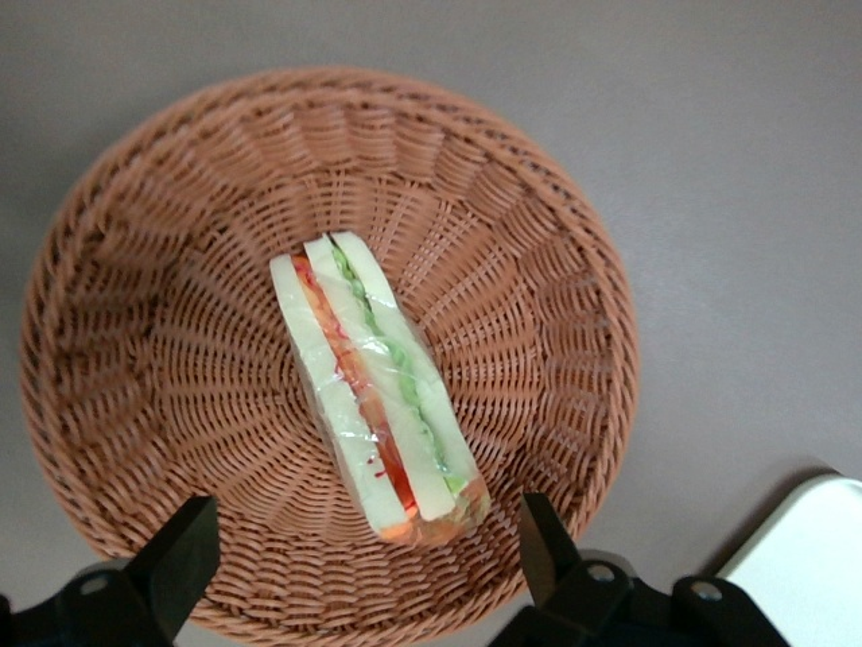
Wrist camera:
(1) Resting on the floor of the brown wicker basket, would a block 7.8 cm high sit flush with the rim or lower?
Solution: no
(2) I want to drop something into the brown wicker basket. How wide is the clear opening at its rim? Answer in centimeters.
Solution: 27.1
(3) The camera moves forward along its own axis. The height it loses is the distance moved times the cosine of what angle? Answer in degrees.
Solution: 13
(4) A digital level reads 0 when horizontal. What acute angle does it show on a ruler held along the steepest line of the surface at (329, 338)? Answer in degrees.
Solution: 51
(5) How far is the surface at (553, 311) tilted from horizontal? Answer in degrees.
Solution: 61
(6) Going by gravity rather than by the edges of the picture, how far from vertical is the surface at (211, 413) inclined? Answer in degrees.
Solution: 89
